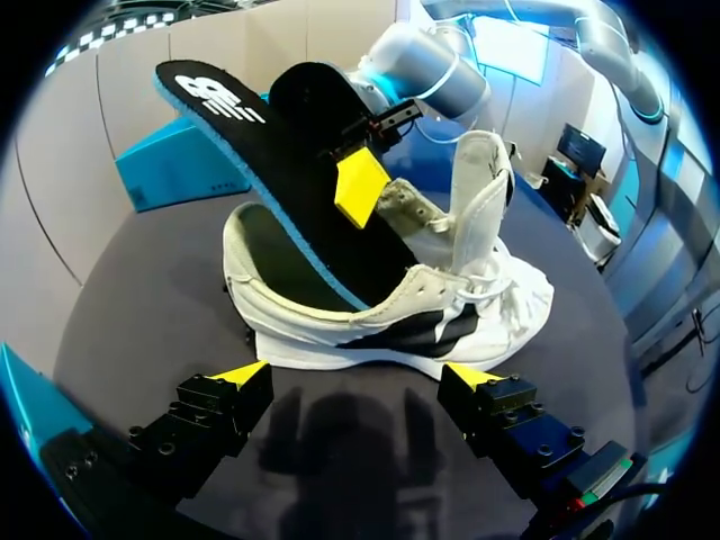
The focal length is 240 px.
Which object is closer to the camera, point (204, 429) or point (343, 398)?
point (204, 429)

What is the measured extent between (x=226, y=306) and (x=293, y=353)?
10.4 centimetres

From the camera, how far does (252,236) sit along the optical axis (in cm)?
13.3

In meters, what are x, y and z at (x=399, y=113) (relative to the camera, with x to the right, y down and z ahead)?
(0.031, -0.121, 0.145)

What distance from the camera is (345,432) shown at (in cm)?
15.1

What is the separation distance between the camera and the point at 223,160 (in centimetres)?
30.5

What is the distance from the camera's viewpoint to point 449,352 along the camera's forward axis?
0.16 meters

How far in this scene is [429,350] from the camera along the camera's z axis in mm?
154

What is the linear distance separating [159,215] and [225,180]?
0.17 meters

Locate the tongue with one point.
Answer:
(480, 197)

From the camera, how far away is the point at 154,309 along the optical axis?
0.20m

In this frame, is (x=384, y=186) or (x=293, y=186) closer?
(x=293, y=186)

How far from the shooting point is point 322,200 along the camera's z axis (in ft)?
0.35

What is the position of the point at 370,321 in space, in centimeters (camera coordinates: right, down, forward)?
(0.7, 2.5, 12.8)

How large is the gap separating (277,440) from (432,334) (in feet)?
0.46

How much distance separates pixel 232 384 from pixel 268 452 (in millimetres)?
113

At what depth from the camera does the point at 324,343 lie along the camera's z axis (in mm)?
150

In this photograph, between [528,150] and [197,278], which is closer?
[197,278]
